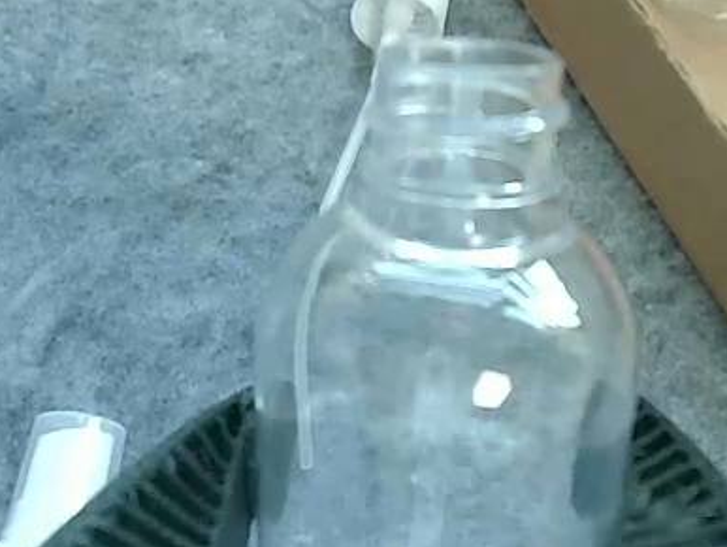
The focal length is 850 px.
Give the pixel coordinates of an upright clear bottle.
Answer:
(443,353)

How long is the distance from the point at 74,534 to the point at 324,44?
0.152 metres

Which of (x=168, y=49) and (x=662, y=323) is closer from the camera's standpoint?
(x=662, y=323)

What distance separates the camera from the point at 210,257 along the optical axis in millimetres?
191

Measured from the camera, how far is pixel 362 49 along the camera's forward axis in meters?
0.216

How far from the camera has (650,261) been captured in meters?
0.193

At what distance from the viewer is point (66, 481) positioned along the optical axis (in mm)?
160

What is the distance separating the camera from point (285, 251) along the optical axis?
192mm

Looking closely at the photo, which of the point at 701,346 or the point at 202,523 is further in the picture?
the point at 701,346

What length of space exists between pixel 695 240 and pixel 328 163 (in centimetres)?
8.5

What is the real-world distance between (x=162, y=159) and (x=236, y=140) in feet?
0.059

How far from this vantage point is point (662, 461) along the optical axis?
0.360ft

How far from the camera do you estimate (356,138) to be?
0.665 feet

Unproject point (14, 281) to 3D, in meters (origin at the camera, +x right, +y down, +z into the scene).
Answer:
(-0.077, 0.002, 0.188)

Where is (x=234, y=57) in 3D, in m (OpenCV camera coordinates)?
(-0.033, -0.055, 0.214)

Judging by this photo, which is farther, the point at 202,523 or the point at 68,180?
the point at 68,180

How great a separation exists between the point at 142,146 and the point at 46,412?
0.215ft

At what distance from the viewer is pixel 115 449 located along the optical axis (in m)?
0.168
